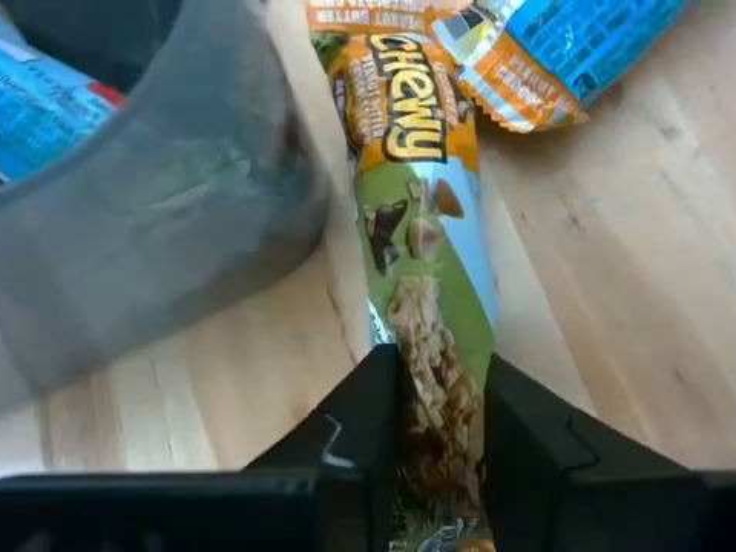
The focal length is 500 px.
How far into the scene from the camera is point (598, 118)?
4.57 inches

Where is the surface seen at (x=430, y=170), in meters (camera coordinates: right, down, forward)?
(0.012, -0.020, 0.097)

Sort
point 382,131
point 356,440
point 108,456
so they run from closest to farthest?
point 356,440 < point 382,131 < point 108,456

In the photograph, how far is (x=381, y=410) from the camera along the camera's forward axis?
74 millimetres

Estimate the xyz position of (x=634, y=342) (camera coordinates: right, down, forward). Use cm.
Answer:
(5.8, 1.5, 10.6)

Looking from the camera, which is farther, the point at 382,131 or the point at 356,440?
the point at 382,131

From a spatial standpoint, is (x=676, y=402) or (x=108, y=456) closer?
(x=676, y=402)

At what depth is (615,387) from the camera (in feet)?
0.344

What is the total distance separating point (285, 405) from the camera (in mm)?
117

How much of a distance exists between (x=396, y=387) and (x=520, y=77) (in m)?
0.071

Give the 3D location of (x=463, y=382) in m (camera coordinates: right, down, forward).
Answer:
(0.017, 0.019, 0.087)

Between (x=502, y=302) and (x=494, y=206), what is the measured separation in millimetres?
23

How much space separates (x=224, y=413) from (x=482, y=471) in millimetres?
65

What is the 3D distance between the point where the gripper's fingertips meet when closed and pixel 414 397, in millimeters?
23

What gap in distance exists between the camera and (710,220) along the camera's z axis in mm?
107

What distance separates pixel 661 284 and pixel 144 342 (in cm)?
12.2

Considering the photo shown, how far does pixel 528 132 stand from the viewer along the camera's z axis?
0.388 ft

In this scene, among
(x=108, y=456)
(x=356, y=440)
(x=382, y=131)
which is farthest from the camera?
(x=108, y=456)

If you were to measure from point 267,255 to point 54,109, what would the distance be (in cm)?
5.2

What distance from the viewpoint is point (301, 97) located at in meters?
0.131

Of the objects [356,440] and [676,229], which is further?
[676,229]

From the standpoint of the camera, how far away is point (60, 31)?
0.430 feet

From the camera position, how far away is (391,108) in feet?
0.334

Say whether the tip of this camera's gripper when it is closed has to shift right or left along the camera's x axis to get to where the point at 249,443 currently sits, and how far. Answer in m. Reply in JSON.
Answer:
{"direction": "left", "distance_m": 0.042}

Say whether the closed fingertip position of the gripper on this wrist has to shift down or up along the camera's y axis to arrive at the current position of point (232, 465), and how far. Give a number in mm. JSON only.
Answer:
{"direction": "down", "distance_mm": 24}

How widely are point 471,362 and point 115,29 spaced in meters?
0.128

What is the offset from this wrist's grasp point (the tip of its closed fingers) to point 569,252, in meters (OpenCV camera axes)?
(0.032, -0.026, 0.003)
